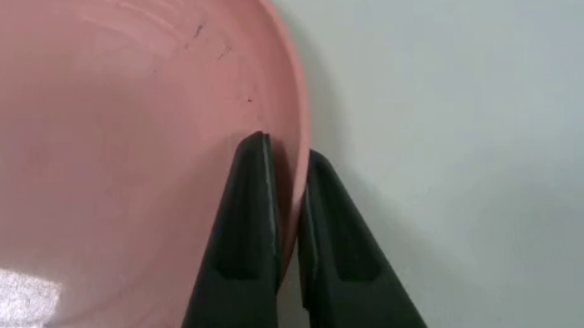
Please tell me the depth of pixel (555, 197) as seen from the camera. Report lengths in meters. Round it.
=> Maybe 0.15 m.
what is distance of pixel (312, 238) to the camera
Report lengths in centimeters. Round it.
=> About 9 cm.
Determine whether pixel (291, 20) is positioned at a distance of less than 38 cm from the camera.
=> yes
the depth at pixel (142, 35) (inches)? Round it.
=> I'd estimate 6 in.
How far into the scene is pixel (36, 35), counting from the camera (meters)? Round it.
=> Depth: 0.15 m.
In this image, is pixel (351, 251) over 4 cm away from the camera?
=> yes
